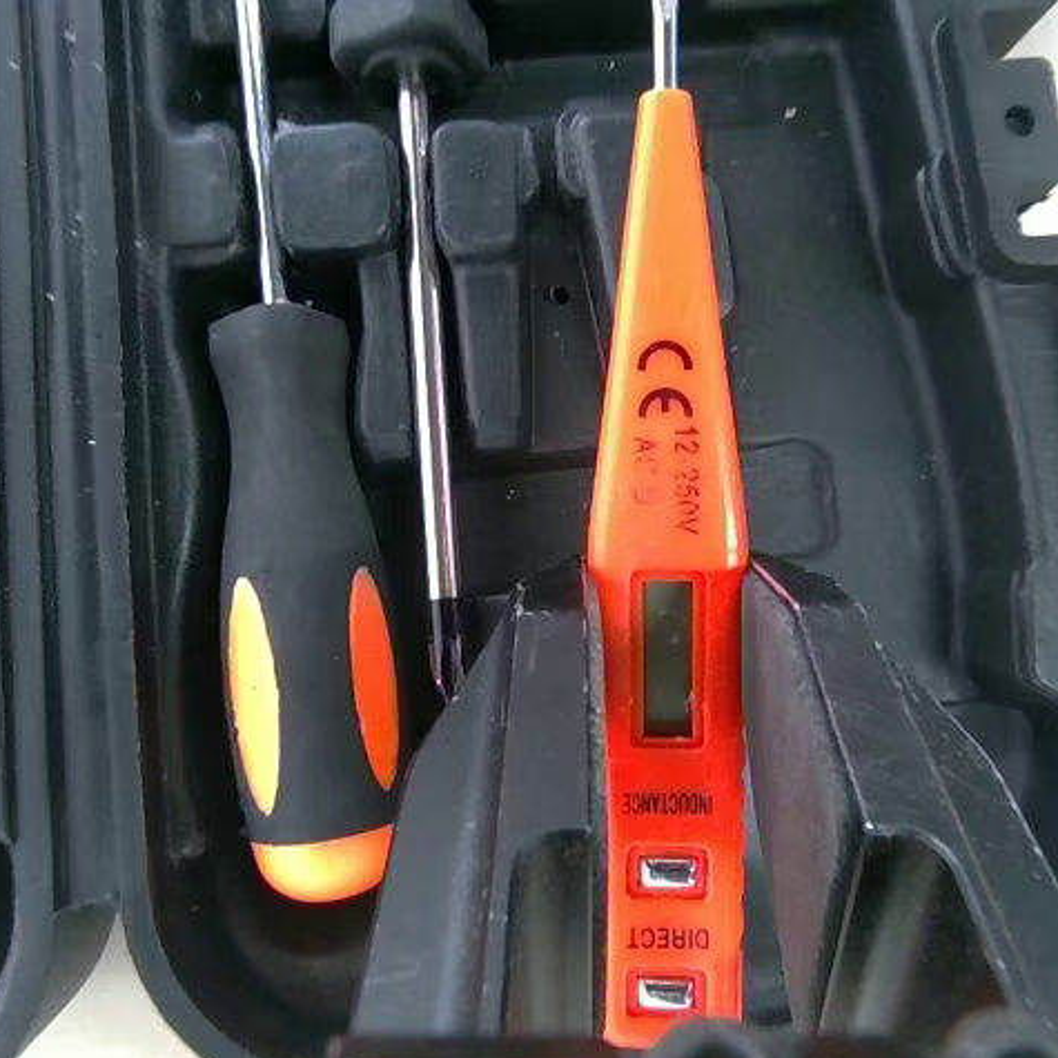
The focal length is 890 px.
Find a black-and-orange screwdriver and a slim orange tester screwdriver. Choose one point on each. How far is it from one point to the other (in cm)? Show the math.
Black-and-orange screwdriver: pixel (308, 647), depth ≈ 11.7 cm
Slim orange tester screwdriver: pixel (660, 446), depth ≈ 9.1 cm
Offset in the image plane ≈ 5.1 cm
Depth offset = 11.7 − 9.1 = 2.6 cm
Total distance = √(offset in the image plane² + depth offset²) = √(5.1² + 2.6²) = 5.7 cm
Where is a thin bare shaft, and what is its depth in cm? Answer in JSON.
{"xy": [422, 379], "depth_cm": 12.7}
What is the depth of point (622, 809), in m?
0.094
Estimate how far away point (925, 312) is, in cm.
14.0
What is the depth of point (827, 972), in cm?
6.5
